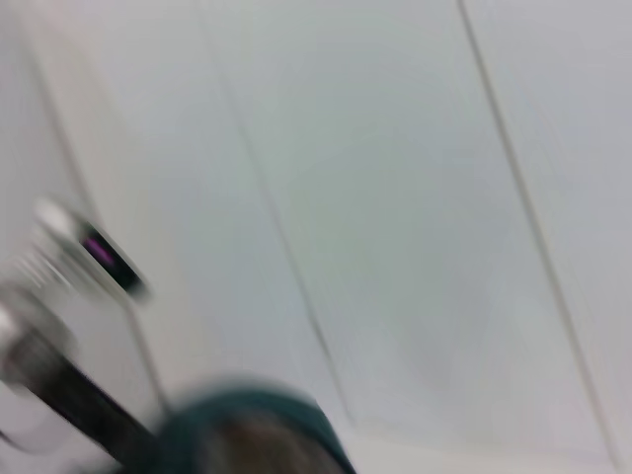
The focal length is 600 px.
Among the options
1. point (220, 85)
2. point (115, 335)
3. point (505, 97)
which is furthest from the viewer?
point (115, 335)

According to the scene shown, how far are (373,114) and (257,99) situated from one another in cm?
21.6

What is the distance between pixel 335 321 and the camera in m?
0.812

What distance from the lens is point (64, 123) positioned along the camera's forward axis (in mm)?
1540

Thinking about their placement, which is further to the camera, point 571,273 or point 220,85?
point 220,85

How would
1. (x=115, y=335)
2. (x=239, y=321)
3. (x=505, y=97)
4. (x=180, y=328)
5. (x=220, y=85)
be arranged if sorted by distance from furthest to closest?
(x=115, y=335) > (x=180, y=328) > (x=239, y=321) > (x=220, y=85) > (x=505, y=97)

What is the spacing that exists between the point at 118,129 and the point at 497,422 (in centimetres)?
98.7

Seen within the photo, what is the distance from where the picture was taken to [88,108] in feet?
4.581

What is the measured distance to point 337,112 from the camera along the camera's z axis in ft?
2.192

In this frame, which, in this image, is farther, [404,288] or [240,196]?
[240,196]

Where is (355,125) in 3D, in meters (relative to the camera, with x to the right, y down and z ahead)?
(0.035, -0.124, 0.653)

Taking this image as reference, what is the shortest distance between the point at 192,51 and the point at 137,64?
7.54 inches

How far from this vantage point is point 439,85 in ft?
1.795

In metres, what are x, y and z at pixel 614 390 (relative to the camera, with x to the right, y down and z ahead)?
(0.247, 0.128, 0.511)

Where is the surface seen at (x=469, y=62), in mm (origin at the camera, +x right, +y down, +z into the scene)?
(126, -152, 516)

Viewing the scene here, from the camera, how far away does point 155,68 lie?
3.175 ft

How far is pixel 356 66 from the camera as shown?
0.621 meters

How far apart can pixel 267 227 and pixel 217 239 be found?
0.166m

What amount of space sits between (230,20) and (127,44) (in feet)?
1.072

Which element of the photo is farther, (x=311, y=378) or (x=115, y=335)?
(x=115, y=335)

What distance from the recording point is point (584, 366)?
526mm

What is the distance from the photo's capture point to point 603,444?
535mm

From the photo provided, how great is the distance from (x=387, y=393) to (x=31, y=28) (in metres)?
1.318
